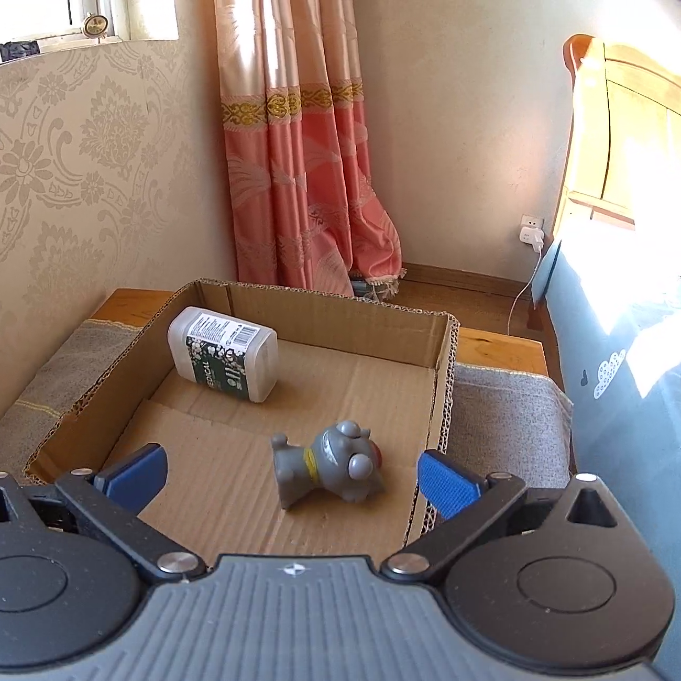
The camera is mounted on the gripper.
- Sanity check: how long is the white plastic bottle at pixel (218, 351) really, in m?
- 0.096 m
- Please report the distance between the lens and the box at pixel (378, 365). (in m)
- 0.357 m
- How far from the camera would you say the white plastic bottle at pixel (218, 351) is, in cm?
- 29.7 cm
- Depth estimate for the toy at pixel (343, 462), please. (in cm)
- 23.3 cm
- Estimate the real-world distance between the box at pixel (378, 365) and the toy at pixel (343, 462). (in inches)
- 5.7 in
